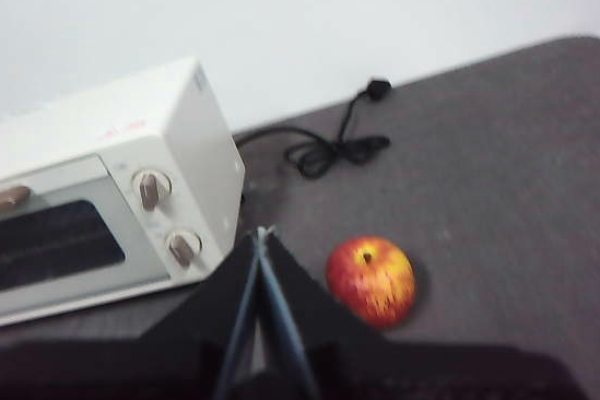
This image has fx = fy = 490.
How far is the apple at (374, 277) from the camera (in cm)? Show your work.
Real span ≈ 7.7 cm
Endpoints: (337, 248), (411, 307)
Span in the image = √((411 − 337)² + (307 − 248)²) = 95 px
Depth = focal length × real span / span in the image = 490 × 7.7 / 95 = 39.7 cm
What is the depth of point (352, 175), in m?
0.642
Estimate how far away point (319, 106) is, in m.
0.853
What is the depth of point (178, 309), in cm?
8.8
